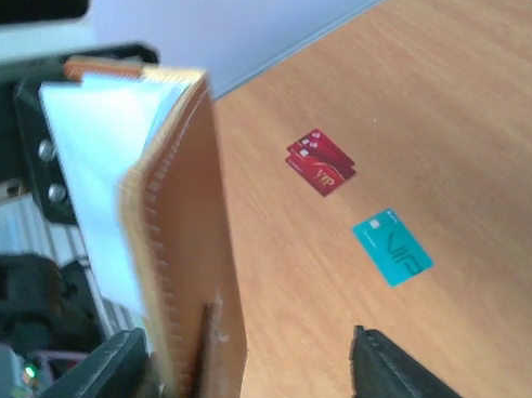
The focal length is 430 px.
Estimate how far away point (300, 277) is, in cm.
48.5
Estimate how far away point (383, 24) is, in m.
0.672
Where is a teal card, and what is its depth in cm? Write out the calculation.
Pixel: (385, 237)
Edge pixels: (372, 218), (413, 276)
Span in pixels = sqrt((413 - 372)^2 + (276 - 218)^2) = 71 px
Actual span: about 8.1 cm
Depth = focal length * actual span / span in pixels = 430 * 8.1 / 71 = 49.1 cm
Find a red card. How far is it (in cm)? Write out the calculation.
Pixel: (315, 144)
Edge pixels: (299, 139), (350, 158)
Span in pixels = sqrt((350 - 299)^2 + (158 - 139)^2) = 54 px
Actual span: about 7.7 cm
Depth = focal length * actual span / span in pixels = 430 * 7.7 / 54 = 61.3 cm
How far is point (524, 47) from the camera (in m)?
0.570
